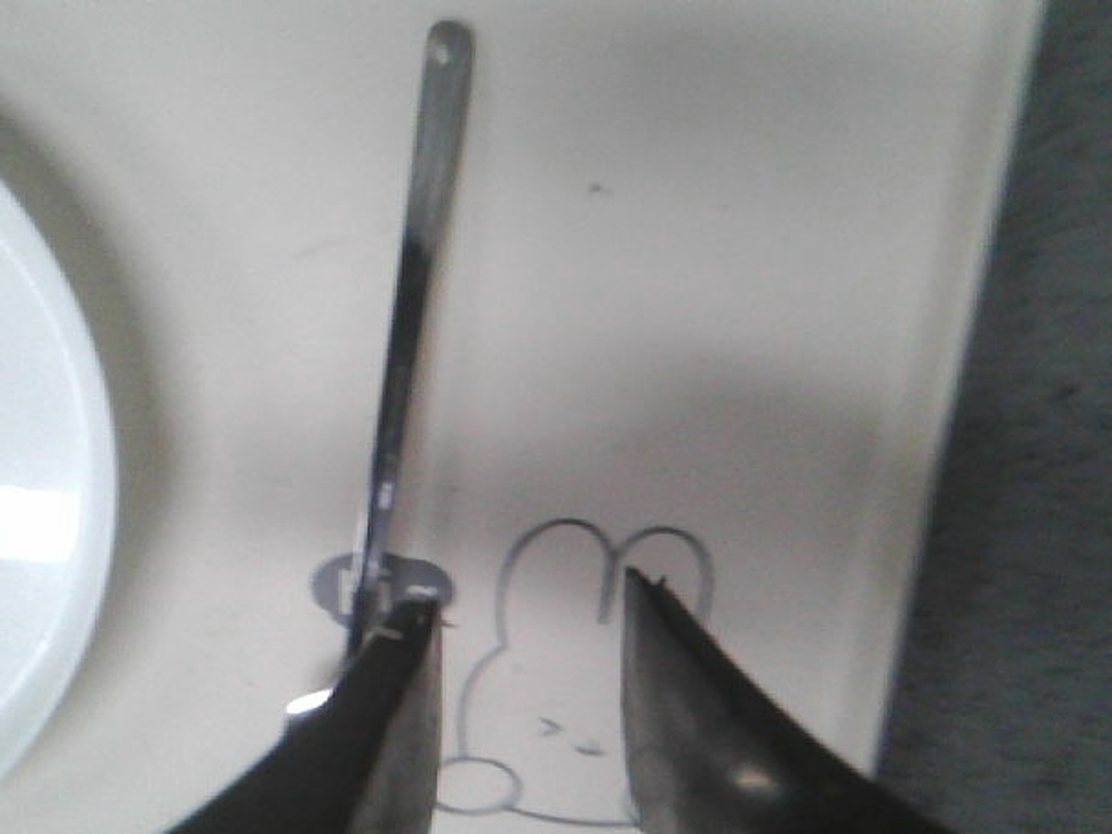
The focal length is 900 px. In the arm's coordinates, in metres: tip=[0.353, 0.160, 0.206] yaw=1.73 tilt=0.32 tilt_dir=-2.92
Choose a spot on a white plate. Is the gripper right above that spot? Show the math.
White plate: at (28, 467)
Where the gripper would land: (548, 543)
Offset right in the image ≈ -0.112 m
Offset up in the image ≈ 0.021 m
Image right, in the arm's axes = (cos(yaw), sin(yaw)) = (cos(1.73), sin(1.73)) = (-0.159, 0.987)
Image up, in the arm's axes = (-sin(yaw), cos(yaw)) = (-0.987, -0.159)
Move = offset right × image right + offset up × image up = -0.112 × (-0.159, 0.987) + 0.021 × (-0.987, -0.159) = (-0.003, -0.114) m
Target = tip + move = (0.353, 0.160) + (-0.003, -0.114) = (0.350, 0.046) m
Distance to move = √((-0.003)² + (-0.114)²) = 0.114 m
Lined up (within 0.02 m)? 0.114 ≥ 0.02, so no
